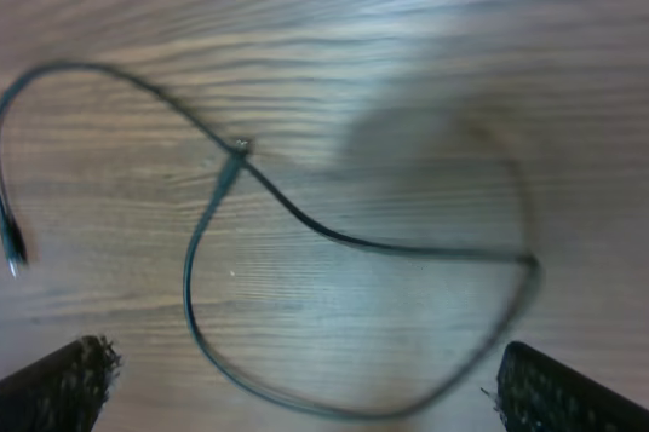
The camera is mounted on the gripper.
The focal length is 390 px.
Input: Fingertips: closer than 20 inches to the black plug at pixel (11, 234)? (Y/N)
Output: Y.
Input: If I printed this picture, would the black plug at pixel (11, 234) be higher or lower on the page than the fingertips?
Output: Higher.
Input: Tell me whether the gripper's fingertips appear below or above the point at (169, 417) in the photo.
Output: Above.
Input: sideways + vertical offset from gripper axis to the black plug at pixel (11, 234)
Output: Left by 9.2 inches / down by 2.6 inches.
